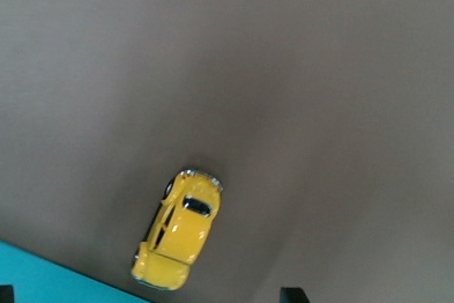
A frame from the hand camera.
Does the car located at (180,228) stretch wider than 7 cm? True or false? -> false
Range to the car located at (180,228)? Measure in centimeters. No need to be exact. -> 36
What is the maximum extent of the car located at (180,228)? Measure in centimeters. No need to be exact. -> 11
